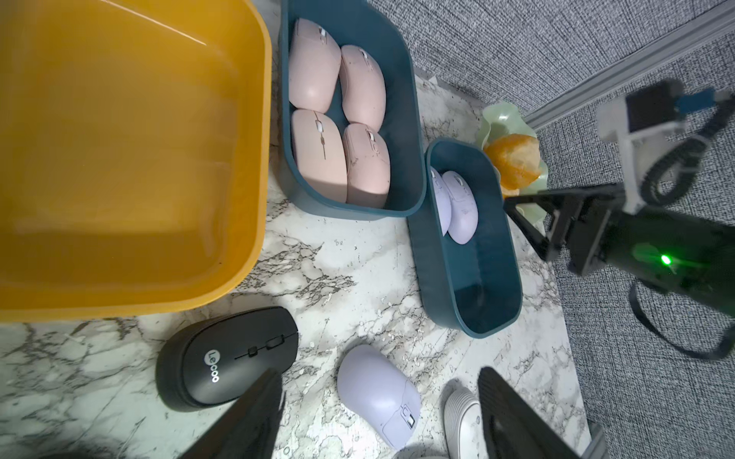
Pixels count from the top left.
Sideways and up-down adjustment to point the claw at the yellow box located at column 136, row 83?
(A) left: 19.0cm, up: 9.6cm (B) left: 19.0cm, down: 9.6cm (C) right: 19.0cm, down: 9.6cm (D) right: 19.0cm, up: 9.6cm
A
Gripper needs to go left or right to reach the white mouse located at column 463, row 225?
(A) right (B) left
A
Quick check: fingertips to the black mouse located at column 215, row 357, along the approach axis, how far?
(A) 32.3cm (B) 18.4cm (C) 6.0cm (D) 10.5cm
C
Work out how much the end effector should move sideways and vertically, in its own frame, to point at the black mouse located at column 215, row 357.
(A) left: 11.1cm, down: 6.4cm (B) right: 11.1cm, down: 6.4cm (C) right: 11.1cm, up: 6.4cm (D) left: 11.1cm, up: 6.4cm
A
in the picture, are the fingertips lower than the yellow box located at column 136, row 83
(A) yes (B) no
A
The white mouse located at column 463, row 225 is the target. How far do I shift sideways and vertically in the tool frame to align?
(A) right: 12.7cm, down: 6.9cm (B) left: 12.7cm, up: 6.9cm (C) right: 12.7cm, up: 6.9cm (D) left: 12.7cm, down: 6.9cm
A
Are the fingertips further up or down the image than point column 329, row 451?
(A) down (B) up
B
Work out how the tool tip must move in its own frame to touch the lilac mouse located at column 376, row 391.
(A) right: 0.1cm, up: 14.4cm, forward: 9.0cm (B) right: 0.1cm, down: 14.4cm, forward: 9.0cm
B
